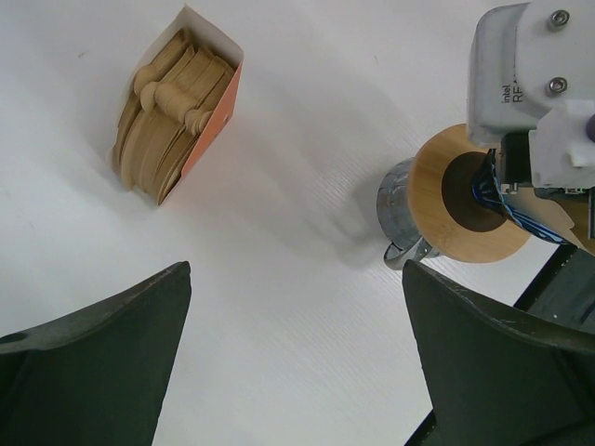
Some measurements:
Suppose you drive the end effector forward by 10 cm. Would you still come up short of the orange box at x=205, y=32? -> Yes
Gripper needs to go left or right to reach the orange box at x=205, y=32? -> left
